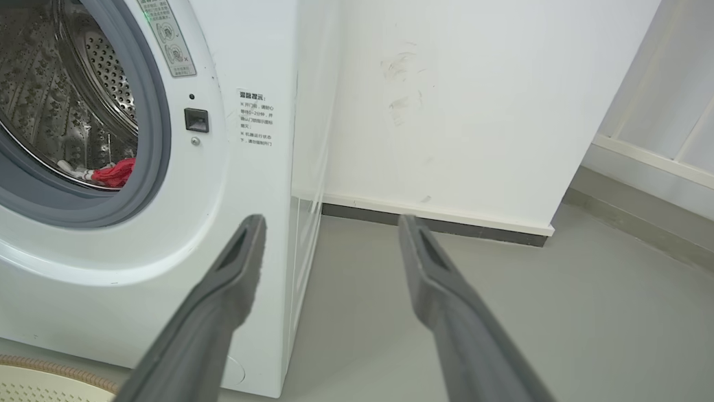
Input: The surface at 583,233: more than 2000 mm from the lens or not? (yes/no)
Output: no
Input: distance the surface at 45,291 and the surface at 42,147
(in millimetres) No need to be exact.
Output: about 296 mm
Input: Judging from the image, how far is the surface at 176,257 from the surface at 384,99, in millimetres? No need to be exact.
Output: about 662 mm
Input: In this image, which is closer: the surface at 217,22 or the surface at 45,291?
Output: the surface at 217,22
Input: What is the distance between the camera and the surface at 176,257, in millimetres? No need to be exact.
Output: about 395 mm
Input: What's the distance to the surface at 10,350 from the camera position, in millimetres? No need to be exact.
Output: about 527 mm
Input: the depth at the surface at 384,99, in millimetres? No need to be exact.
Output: about 889 mm
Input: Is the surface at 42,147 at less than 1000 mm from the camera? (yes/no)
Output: yes
